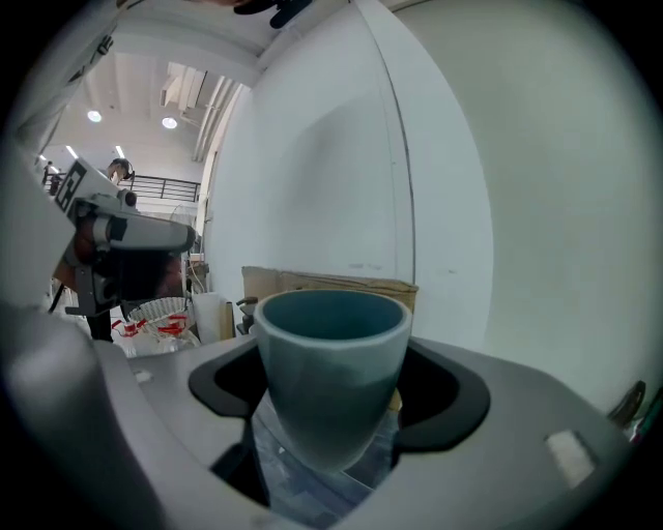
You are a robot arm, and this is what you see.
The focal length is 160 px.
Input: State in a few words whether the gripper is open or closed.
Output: Partly open, around a cup
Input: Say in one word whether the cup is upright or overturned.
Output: Upright
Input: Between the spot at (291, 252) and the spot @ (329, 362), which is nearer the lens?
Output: The spot @ (329, 362)
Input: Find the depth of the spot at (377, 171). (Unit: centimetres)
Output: About 25.6 cm
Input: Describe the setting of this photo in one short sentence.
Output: It is a bright indoor space with white walls, ceiling lights and a railing in the background.
